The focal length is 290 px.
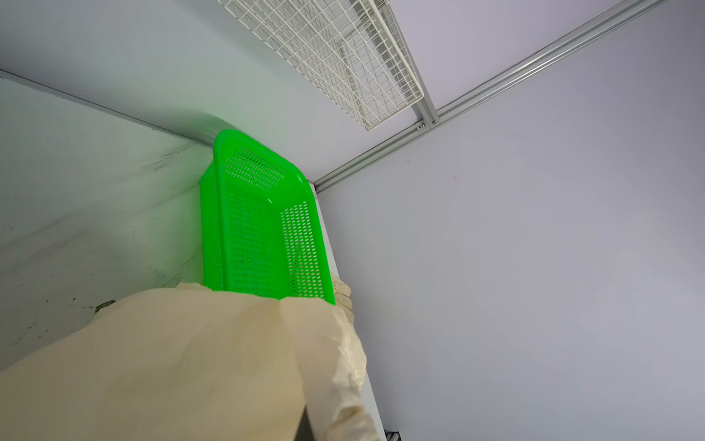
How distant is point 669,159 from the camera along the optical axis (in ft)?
2.06

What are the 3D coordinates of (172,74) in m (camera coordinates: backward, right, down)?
(-0.416, -0.270, -0.203)

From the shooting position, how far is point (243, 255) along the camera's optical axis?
52.8 cm

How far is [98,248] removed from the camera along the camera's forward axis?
1.094 ft

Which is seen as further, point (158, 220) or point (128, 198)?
point (158, 220)

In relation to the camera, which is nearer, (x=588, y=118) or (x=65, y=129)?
(x=65, y=129)

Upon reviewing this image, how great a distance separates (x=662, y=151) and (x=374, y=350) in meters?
0.78

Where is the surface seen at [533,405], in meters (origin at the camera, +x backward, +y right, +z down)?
(-0.685, 0.417, 0.402)

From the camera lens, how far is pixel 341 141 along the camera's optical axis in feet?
2.53

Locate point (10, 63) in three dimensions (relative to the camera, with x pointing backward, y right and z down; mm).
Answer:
(-319, -408, -176)

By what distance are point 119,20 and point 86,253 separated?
263 mm

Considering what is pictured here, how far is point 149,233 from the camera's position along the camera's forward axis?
0.40 m

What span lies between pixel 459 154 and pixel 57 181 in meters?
0.80

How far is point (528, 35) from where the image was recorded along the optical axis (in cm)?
64.6

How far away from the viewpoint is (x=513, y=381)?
2.310 feet

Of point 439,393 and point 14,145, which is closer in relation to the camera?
point 14,145

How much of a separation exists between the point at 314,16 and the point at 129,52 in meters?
0.25

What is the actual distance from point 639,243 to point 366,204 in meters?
0.61

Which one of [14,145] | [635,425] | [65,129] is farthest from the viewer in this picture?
[635,425]

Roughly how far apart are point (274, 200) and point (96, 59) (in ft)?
1.22

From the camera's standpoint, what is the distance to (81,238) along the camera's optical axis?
321 mm

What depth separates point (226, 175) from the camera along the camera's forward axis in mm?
553

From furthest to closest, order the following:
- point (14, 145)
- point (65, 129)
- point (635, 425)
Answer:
point (635, 425) > point (65, 129) > point (14, 145)
